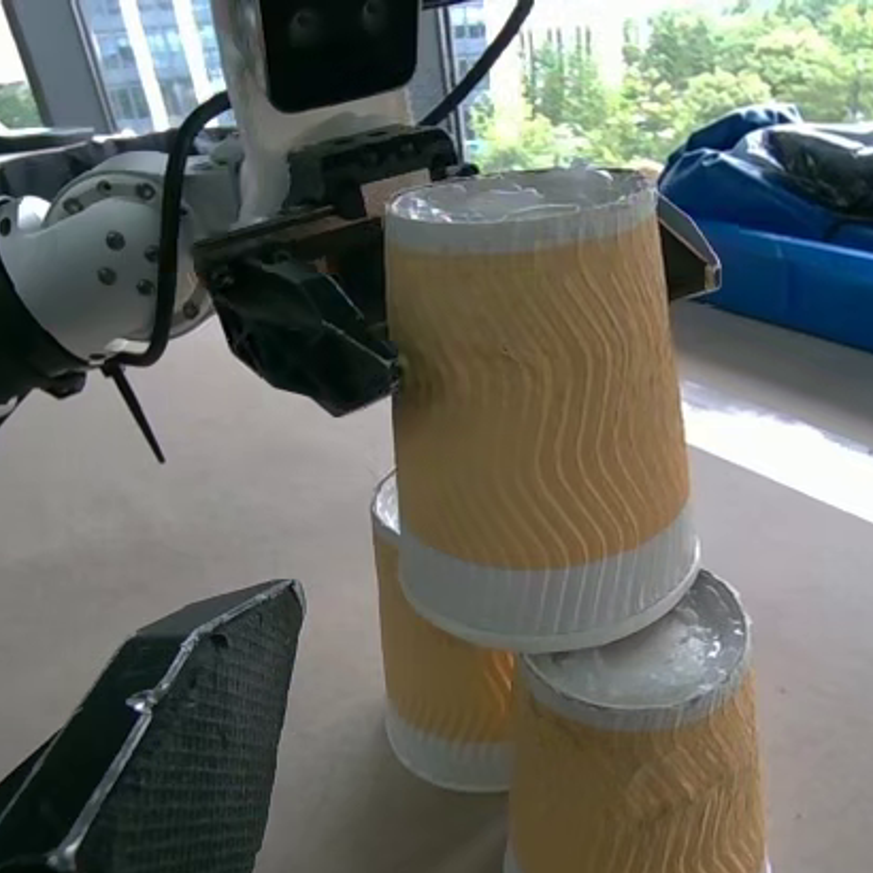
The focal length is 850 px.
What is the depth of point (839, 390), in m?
0.475
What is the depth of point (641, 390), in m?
0.167
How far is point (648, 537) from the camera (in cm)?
17.6
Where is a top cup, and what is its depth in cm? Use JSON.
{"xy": [537, 409], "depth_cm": 16.0}
